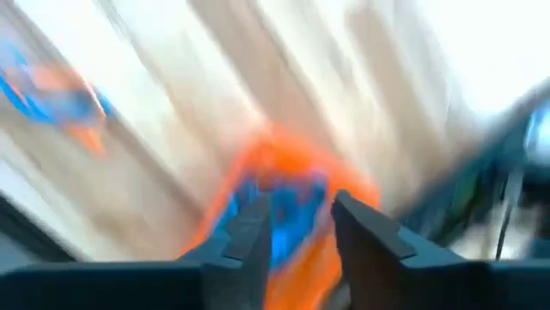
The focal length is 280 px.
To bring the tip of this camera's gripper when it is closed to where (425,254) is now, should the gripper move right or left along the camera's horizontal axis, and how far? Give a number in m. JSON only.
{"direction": "right", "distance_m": 0.021}

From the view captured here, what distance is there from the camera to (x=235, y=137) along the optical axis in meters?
0.23

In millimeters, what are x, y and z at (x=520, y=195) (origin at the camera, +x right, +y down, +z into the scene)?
(273, 46, 315)

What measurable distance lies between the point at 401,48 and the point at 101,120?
253mm

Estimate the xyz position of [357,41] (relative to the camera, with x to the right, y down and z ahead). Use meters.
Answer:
(0.065, -0.097, 0.237)

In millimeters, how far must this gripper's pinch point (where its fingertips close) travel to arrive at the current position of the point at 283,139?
134

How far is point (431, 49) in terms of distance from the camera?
0.26m

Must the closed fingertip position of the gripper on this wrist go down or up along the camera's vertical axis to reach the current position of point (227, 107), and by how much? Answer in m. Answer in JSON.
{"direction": "up", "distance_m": 0.056}

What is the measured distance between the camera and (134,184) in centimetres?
21.4

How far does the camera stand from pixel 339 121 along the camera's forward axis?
250 mm

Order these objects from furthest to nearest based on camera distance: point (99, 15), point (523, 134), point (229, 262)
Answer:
point (523, 134), point (99, 15), point (229, 262)

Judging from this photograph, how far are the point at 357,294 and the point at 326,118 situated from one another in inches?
7.11

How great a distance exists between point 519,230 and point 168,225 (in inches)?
15.32

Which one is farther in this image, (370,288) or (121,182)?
(121,182)

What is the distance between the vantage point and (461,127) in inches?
11.44

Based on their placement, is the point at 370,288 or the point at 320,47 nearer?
the point at 370,288

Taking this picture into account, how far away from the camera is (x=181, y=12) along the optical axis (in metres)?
0.20

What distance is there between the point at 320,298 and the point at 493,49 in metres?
0.29

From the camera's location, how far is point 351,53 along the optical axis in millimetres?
238

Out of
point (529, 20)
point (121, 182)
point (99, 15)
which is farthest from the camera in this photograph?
point (529, 20)

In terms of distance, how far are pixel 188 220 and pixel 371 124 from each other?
0.602ft

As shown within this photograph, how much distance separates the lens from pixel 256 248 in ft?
0.22

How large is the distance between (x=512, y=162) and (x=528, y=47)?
0.394 feet

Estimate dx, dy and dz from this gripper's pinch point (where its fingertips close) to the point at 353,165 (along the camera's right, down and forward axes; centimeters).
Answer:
(5.9, -0.9, 15.6)

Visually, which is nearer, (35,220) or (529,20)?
(35,220)

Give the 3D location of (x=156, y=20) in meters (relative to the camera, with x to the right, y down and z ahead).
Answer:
(-0.086, -0.094, 0.193)

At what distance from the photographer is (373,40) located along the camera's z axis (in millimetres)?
241
